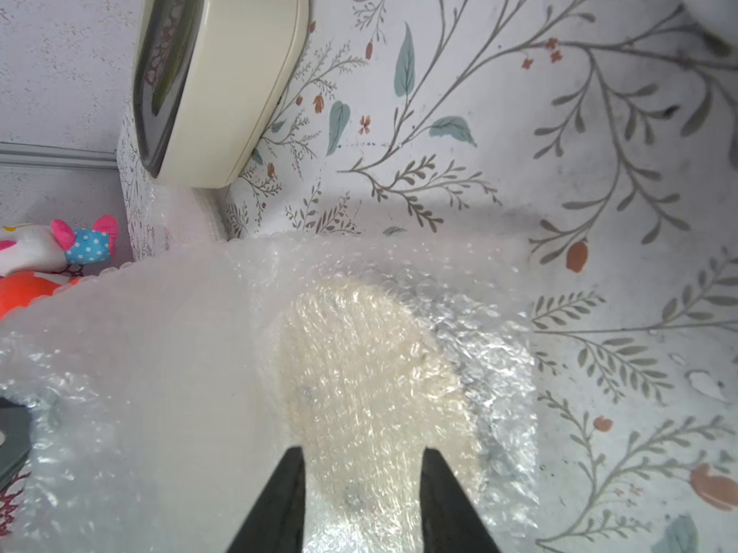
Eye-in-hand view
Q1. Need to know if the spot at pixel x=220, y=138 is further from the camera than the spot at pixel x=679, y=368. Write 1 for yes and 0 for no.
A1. 1

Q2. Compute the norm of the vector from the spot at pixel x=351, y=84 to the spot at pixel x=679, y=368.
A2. 20.5 cm

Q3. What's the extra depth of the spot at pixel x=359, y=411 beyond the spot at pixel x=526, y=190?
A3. 5.8 cm

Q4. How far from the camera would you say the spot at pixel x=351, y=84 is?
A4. 21.9 cm

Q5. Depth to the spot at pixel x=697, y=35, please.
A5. 11.0 cm

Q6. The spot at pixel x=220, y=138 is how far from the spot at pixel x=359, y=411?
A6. 21.6 cm

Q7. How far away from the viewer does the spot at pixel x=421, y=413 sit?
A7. 18.9 cm

